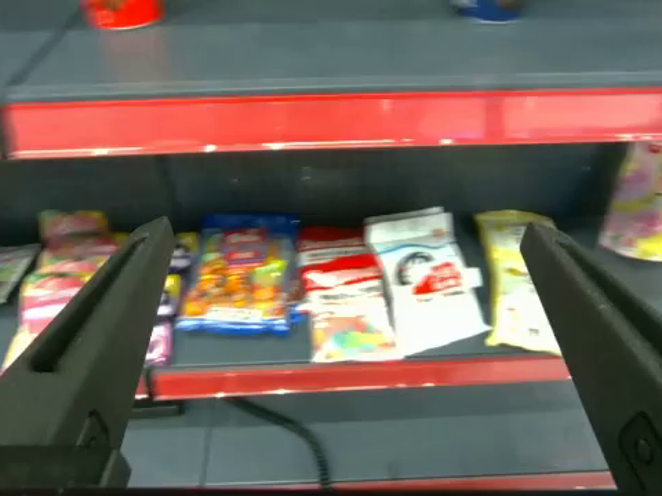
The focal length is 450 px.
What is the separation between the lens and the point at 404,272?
70.8cm

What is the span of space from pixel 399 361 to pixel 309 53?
44.0 centimetres

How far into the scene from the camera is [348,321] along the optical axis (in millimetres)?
670

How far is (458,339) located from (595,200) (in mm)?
420

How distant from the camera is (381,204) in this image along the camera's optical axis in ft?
2.759

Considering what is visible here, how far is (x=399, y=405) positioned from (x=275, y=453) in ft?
0.961

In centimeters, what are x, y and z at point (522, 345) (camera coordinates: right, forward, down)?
(27.4, 65.6, 14.0)

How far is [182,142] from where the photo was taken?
35.3 centimetres

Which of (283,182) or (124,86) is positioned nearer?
(124,86)

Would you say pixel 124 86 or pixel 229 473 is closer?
pixel 124 86

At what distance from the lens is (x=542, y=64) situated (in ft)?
1.236

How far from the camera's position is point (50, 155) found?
1.145 feet

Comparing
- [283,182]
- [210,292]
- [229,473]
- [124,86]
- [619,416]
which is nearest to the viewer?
[619,416]

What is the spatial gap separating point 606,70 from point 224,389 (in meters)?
0.581

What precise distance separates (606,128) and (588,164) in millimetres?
495

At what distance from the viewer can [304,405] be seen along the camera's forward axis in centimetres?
101.2

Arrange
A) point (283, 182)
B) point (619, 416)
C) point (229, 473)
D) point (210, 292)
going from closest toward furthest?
point (619, 416)
point (210, 292)
point (283, 182)
point (229, 473)

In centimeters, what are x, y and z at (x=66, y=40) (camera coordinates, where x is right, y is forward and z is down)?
(-25.5, 43.0, -20.0)

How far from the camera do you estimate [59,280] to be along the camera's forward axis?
0.703 meters

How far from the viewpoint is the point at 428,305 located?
0.686m

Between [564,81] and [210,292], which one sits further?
[210,292]

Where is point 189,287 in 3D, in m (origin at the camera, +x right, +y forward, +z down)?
(-0.225, 0.712, 0.063)

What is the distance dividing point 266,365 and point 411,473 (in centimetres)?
48.8
